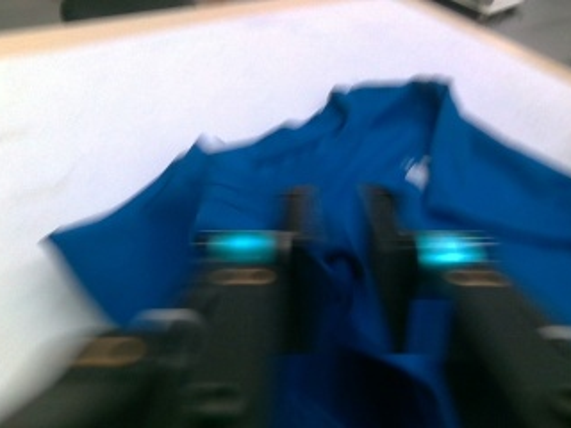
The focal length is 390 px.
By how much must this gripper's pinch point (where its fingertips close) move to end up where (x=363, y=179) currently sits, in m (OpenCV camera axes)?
(0.034, -0.028, 0.130)

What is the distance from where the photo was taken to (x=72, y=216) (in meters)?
0.195

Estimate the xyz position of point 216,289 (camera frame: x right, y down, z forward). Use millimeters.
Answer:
(-13, 14, 71)

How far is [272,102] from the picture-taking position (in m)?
0.297

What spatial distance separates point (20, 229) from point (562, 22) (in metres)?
3.890

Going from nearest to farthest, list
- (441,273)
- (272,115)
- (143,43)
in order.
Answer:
(441,273) < (272,115) < (143,43)

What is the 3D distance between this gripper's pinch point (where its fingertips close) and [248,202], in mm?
103

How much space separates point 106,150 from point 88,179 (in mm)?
26

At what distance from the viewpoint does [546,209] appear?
24.3 centimetres

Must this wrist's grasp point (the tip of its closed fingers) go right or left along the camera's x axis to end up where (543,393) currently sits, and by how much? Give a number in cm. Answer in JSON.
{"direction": "right", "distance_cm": 1.8}

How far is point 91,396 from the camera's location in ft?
0.167

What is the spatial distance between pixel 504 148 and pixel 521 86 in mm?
186

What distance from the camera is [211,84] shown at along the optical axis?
30.1 cm

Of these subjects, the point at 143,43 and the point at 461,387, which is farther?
the point at 143,43

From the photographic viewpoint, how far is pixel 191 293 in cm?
7.1

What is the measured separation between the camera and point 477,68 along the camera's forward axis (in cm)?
41.5

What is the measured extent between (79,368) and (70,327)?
0.388 feet

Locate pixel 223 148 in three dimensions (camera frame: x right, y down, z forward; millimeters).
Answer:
(-37, -39, 236)

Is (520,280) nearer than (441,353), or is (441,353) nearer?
(441,353)

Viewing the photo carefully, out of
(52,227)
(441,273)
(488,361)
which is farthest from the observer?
(52,227)

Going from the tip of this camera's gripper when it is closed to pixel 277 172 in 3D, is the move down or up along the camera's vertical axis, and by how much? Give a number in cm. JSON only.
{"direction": "up", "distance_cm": 3.2}

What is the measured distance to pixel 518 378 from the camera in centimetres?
5.0

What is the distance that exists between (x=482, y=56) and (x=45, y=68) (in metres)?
0.442

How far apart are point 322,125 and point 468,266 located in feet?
0.677

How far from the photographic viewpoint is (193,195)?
0.206 meters

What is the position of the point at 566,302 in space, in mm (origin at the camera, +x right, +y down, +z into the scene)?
(149, 47, 198)
